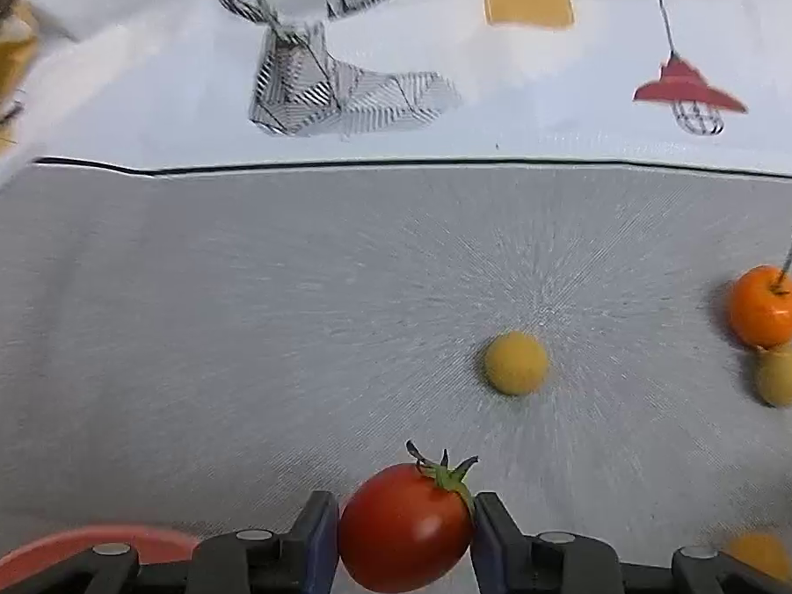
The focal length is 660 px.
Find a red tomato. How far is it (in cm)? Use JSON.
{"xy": [403, 529], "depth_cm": 13.2}
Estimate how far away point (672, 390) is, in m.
0.273
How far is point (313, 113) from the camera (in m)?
0.365
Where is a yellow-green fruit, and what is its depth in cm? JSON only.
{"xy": [515, 358], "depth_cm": 27.0}
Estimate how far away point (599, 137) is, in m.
0.350
